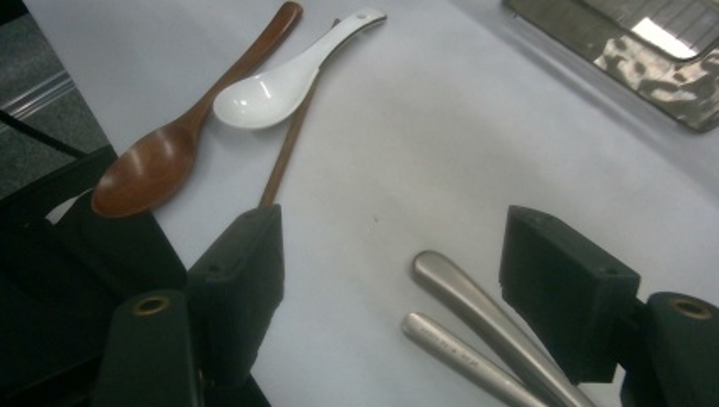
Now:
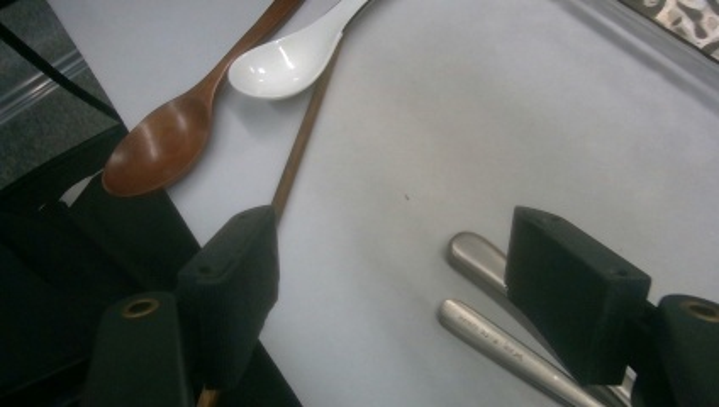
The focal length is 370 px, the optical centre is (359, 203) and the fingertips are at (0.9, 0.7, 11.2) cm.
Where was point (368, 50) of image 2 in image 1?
[343, 84]
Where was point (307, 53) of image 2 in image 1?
[286, 87]
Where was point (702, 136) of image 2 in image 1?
[636, 165]
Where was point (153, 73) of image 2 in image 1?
[142, 103]
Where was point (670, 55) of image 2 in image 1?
[608, 93]
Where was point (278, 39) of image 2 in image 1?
[260, 74]
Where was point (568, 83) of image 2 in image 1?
[522, 117]
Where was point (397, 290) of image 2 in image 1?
[366, 305]
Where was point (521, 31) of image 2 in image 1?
[480, 69]
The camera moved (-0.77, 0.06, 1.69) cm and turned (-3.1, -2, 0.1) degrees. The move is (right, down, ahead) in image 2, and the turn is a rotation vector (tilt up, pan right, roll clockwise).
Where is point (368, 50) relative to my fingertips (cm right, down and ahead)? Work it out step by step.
Same point in image 1: (343, 84)
Lens distortion: small, but there's too little parallax to triangulate reliably
Depth ~ 21.3 cm
Right of the camera = (x - centre x) * depth / focal length = (368 - 359) * 21.3 / 370 = 0.5 cm
Down from the camera = (y - centre y) * depth / focal length = (50 - 203) * 21.3 / 370 = -8.8 cm
Offset = (right, down, depth) - fingertips = (0.5, -8.8, 21.3) - (0.9, 0.7, 11.2) = (-0.4, -9.5, 10.1) cm
Is that point where the fingertips would close? no
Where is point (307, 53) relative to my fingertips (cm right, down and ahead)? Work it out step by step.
Same point in image 1: (286, 87)
Lens distortion: small
Without the rotation = (286, 87) rotated by (3.1, 2, -0.1) degrees = (298, 66)
Disparity in y = 66 - 53 = 13 px
Pixels from centre = 66 - 203 = -137 px
Depth = (focal length * move down - pixels from centre * move ahead) / disparity = (370 * 0.06 - (-137) * 1.69) / 13 = (22.2 - (-231.53)) / 13 = 253.73 / 13 = 19.5 cm
Right of the camera = (x - centre x) * depth / focal length = (307 - 359) * 19.5 / 370 = -2.7 cm
Down from the camera = (y - centre y) * depth / focal length = (53 - 203) * 19.5 / 370 = -7.9 cm
Offset = (right, down, depth) - fingertips = (-2.7, -7.9, 19.5) - (0.9, 0.7, 11.2) = (-3.6, -8.6, 8.3) cm
Is that point where the fingertips would close? no
